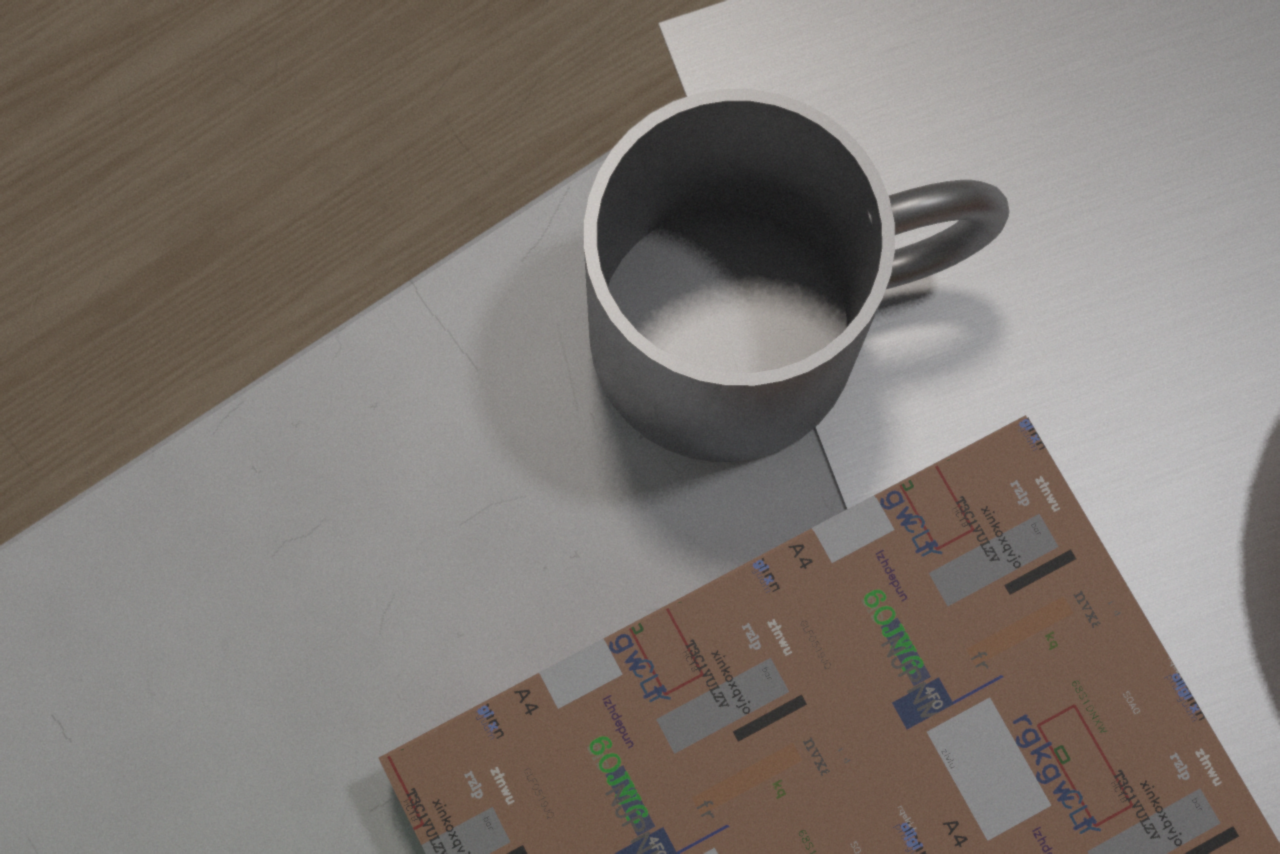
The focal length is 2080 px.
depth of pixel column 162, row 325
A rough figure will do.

About 122 centimetres

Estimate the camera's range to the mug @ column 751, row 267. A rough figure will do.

About 58 centimetres

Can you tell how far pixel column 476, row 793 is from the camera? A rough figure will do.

About 52 centimetres

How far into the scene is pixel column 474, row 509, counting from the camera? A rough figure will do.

About 57 centimetres

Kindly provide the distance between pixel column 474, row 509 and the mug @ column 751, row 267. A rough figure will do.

About 10 centimetres

